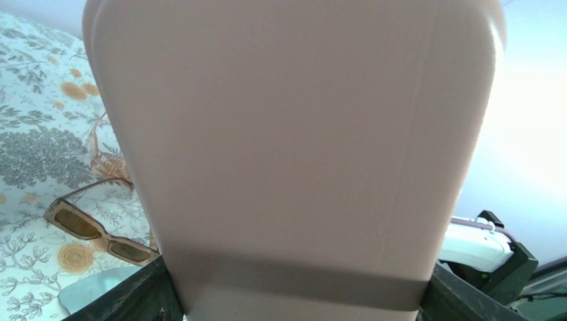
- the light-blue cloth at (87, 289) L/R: left
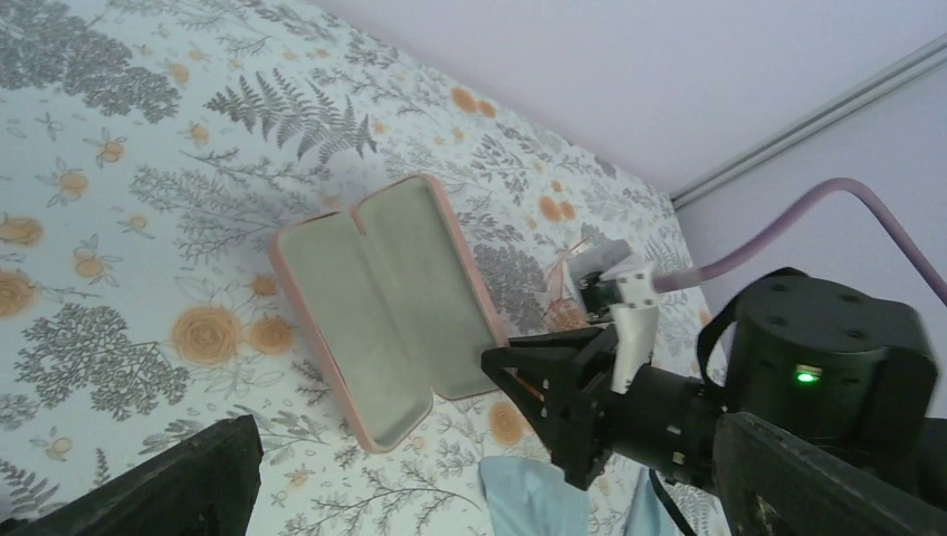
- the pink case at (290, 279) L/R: left
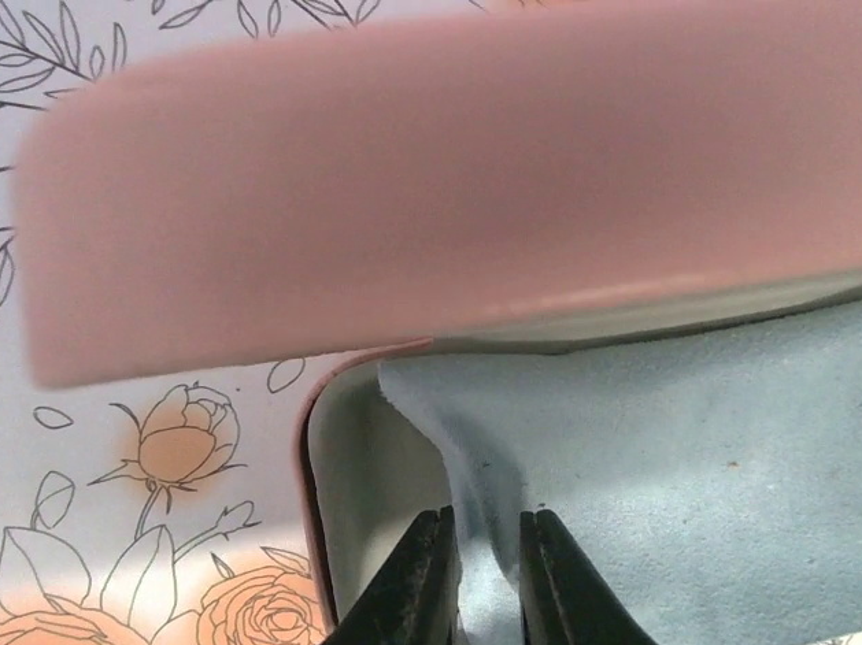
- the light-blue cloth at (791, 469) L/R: right
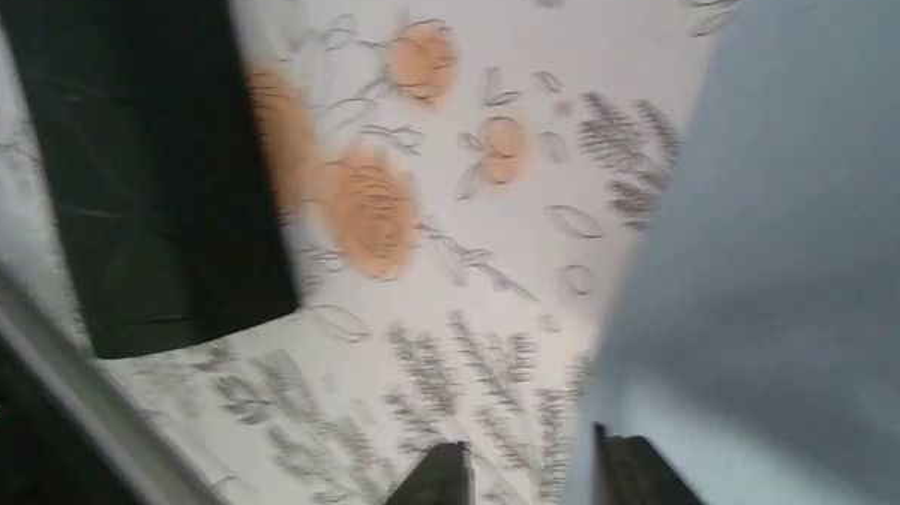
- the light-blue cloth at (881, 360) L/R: right
